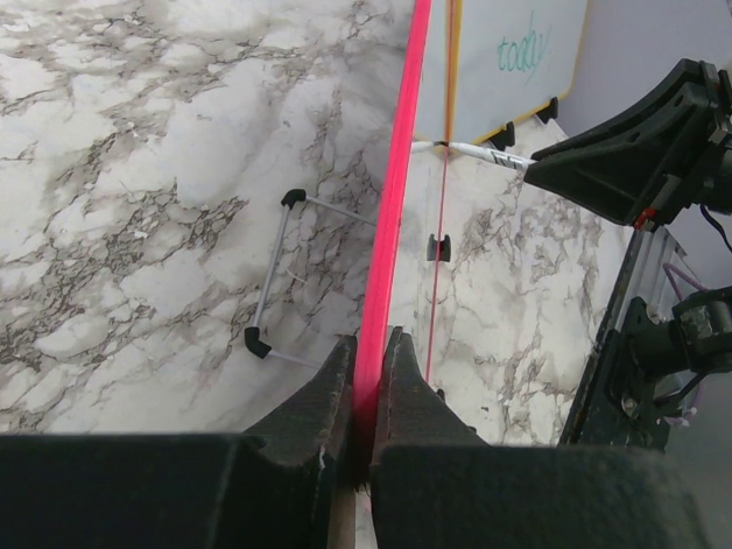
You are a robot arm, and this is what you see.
How far into the scene is pixel 585,323, counting from the camera, in cm? No need to be exact. Leave out the unit.
61
How far away from the viewer does pixel 373,161 sit, in cm? No need to be exact. Leave out the unit.
52
What's the 3D distance pixel 176,82 to pixel 180,175, in cm? No need to be exact. Leave out the unit.
9
